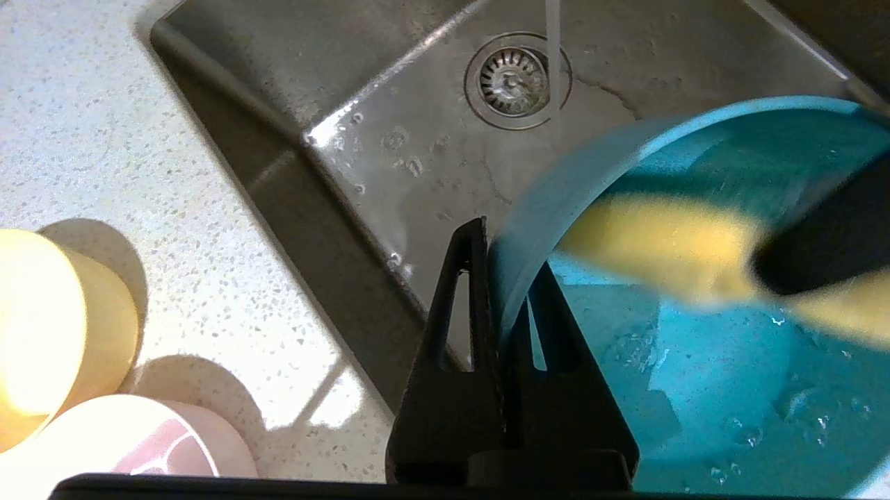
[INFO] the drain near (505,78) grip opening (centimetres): 8.6
